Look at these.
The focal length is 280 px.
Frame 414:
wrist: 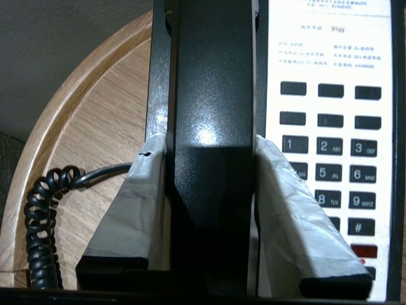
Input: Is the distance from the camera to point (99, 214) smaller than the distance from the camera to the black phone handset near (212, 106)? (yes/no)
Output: No.
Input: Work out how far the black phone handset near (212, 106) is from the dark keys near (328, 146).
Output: 0.097 meters.
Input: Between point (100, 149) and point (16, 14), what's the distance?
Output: 0.192 meters.
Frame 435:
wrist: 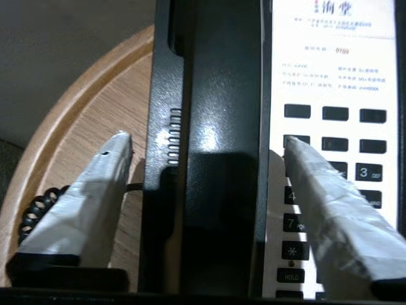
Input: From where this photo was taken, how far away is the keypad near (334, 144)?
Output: 0.172 meters.
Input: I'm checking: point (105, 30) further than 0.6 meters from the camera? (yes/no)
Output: No.
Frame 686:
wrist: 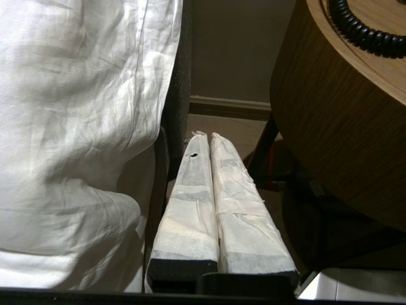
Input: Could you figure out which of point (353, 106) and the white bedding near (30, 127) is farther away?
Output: Point (353, 106).
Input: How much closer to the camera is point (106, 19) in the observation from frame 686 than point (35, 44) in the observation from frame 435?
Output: 0.072 meters.
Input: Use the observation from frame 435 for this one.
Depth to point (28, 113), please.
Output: 0.445 meters.
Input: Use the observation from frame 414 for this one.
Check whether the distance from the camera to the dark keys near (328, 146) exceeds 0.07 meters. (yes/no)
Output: Yes.
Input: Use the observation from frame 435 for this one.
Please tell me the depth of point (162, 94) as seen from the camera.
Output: 0.155 meters.
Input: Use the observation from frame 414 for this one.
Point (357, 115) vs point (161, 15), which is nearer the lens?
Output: Point (161, 15).
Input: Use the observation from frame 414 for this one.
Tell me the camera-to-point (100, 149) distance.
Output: 0.203 meters.
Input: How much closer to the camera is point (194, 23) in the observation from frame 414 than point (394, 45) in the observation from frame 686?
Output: 0.146 meters.
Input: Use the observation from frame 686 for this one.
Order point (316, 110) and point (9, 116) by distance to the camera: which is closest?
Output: Point (9, 116).
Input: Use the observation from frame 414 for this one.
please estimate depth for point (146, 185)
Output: 0.080 meters.
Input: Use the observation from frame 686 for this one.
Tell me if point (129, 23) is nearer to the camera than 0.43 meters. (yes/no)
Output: Yes.
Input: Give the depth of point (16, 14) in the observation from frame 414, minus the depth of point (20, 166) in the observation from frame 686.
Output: 0.118 meters.
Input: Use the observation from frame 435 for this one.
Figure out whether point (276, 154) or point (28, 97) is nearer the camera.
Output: Point (276, 154).
